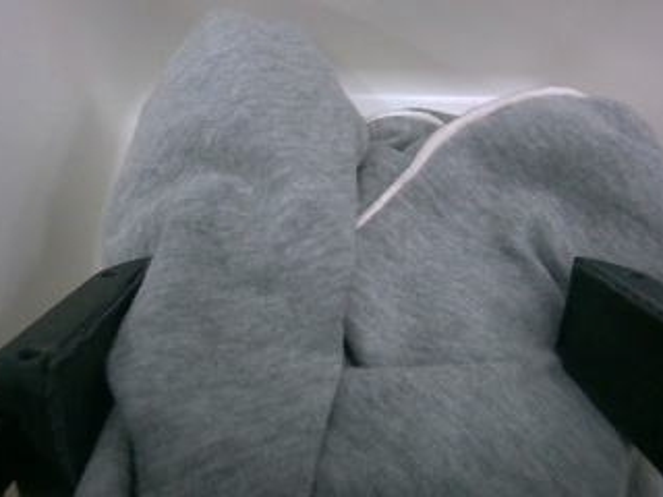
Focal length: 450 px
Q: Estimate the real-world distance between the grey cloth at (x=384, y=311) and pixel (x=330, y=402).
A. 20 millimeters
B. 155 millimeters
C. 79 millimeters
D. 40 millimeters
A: A
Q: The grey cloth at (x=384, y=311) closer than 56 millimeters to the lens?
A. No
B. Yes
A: A
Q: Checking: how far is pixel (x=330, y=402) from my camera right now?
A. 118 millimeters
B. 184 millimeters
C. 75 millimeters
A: C
